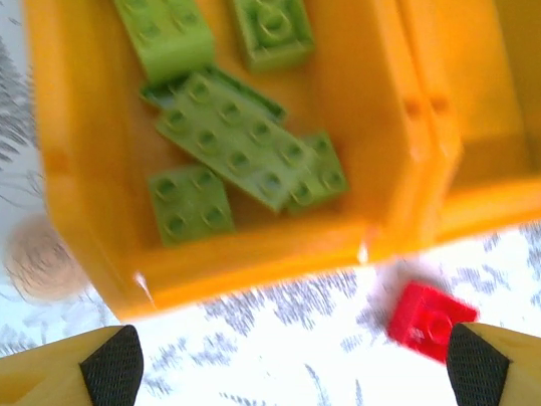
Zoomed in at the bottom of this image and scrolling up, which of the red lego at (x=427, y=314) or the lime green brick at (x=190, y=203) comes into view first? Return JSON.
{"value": "the red lego"}
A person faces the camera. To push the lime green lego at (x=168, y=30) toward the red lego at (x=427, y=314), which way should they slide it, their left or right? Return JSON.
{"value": "left"}
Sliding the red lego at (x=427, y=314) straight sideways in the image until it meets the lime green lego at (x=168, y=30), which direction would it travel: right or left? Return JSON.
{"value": "left"}
